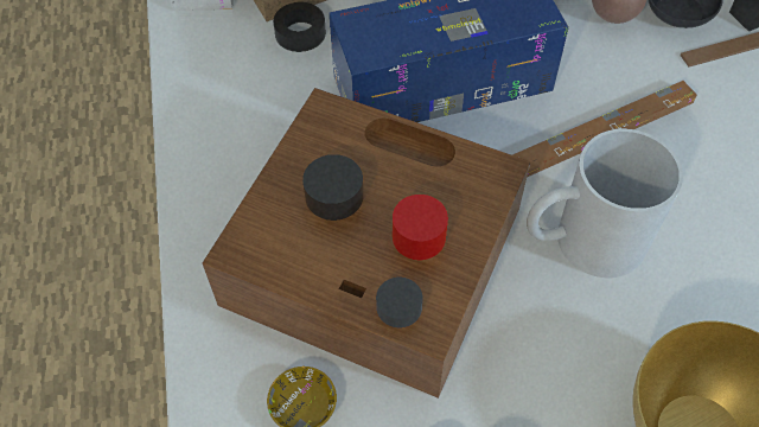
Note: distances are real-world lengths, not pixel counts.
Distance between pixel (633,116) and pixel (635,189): 10.9 cm
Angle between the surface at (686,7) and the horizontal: 0°
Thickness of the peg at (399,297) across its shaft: 3.5 cm
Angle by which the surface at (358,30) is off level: 0°
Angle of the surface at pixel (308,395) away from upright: 90°
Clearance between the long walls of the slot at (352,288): 0.9 cm
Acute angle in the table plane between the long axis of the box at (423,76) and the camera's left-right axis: 16°
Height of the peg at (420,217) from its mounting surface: 2.9 cm
